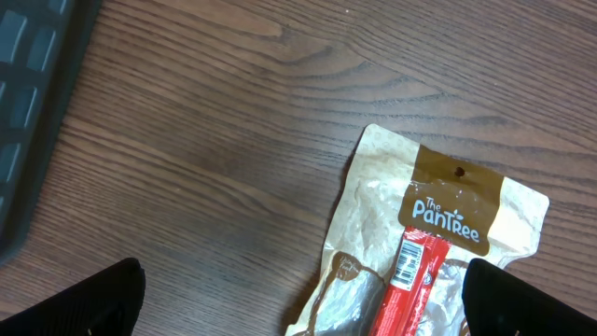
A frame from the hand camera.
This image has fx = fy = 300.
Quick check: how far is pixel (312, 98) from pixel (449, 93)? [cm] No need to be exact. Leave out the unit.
11
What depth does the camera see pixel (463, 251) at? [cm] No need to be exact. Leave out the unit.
22
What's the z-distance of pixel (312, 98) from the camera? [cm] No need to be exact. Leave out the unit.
23
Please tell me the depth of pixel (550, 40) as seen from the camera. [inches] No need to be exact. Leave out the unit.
9
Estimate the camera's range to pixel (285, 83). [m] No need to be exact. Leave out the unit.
0.23
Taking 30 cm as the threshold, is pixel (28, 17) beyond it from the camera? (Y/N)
N
